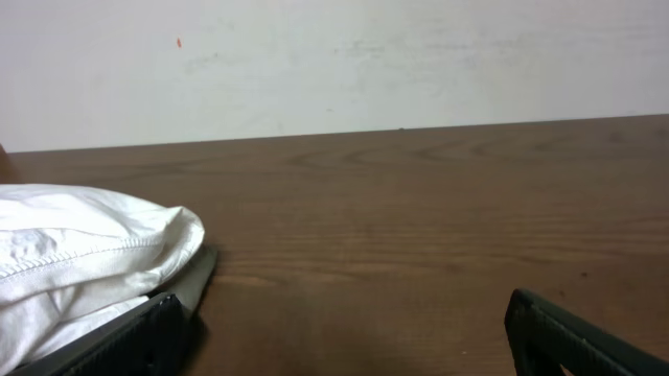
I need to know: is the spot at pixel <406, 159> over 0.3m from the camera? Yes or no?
yes

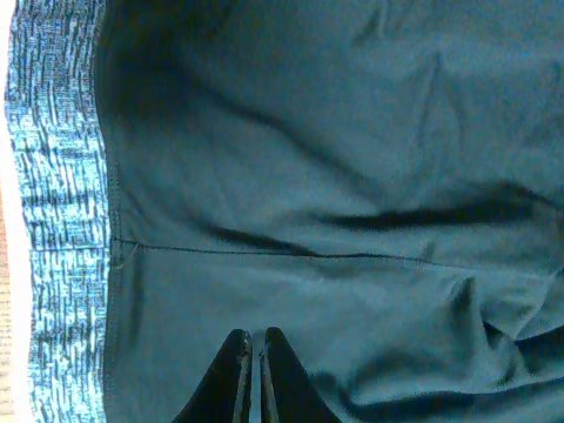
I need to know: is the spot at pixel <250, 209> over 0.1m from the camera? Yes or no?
yes

